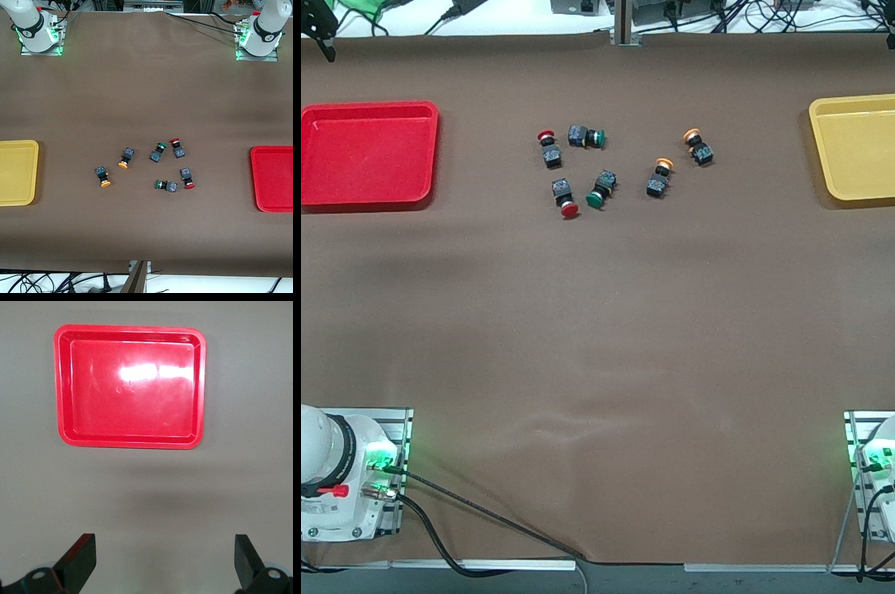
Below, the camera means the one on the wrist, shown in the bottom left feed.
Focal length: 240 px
- How wide does the red tray at (x=130, y=386) measure? Use cm. Leave out the unit.
= 33.3
- Depth estimate for the red tray at (x=130, y=386), please. Use cm. Leave out the unit.
= 55.2
